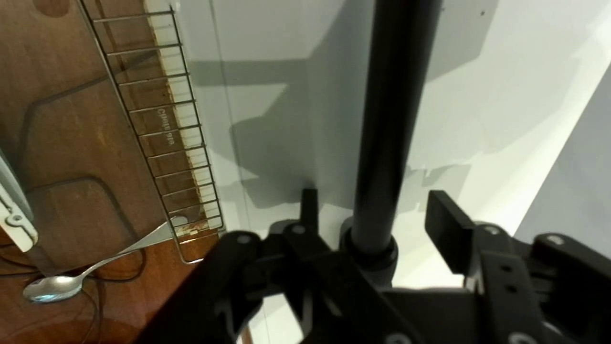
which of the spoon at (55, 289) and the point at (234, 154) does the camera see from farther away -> The spoon at (55, 289).
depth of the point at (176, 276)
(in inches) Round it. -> 18 in.
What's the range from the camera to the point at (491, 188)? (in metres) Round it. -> 0.21 m.
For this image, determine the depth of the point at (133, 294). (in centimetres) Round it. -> 45 cm.
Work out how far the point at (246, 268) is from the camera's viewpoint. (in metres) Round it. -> 0.11 m.
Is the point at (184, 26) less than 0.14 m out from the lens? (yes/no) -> Yes.
